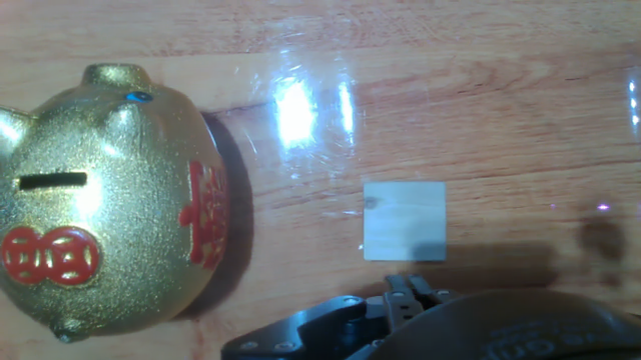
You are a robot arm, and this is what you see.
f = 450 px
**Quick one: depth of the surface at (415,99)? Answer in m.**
Depth: 0.324 metres.

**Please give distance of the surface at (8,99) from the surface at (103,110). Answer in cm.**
roughly 17.6 centimetres

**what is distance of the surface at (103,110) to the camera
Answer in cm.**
It's about 23.5 centimetres away.

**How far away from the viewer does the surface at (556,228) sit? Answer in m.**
0.318 metres or so.

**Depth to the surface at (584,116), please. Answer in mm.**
315 millimetres or so.

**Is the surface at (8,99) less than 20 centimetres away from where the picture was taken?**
no

